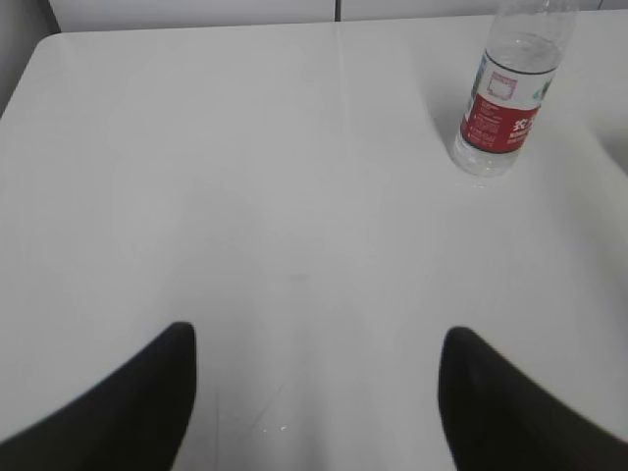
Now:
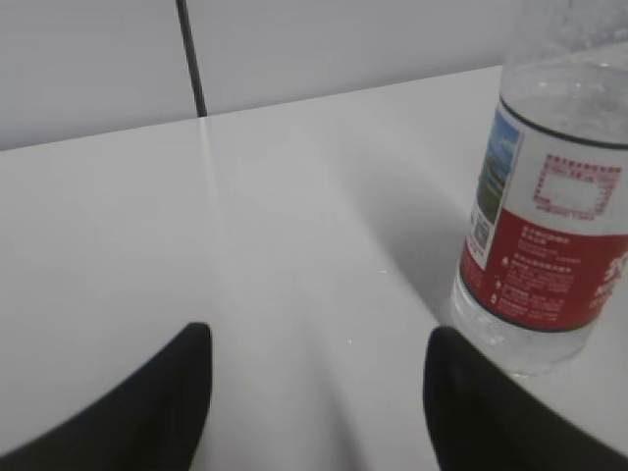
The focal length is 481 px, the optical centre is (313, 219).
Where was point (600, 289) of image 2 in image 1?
[512, 134]
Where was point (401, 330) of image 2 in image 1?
[428, 151]
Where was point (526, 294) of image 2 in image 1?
[480, 132]
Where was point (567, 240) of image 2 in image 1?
[497, 108]
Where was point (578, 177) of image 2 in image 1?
[502, 81]
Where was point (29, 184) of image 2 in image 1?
[241, 52]
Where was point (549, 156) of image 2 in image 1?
[493, 72]
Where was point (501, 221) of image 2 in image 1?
[476, 98]
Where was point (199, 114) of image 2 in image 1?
[335, 19]
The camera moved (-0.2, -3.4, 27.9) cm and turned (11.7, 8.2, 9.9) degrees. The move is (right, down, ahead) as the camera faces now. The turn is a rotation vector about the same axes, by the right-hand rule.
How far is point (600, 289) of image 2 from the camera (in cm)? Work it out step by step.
In image 1: (512, 134)
Lens distortion: small
Without the rotation = (512, 134) rotated by (-11.7, -8.2, -9.9) degrees = (424, 209)
Shift in x = 424 − 600 = -176 px
Pixels from centre = 424 − 313 = 111 px
Depth = (focal length × move right − pixels from centre × move ahead) / shift = (481 × (-0.2) − 111 × 27.9) / (-176) = (-96.2 − 3096.9) / (-176) = -3193.1 / (-176) = 18.1 cm
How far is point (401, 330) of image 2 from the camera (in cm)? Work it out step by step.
In image 1: (428, 151)
Lens distortion: small
Without the rotation = (428, 151) rotated by (-11.7, -8.2, -9.9) degrees = (352, 238)
Shift in y = 238 − 330 = -92 px
Pixels from centre = 238 − 219 = 19 px
Depth = (focal length × move down − pixels from centre × move ahead) / shift = (481 × (-3.4) − 19 × 27.9) / (-92) = (-1635.4 − 530.1) / (-92) = -2165.5 / (-92) = 23.5 cm
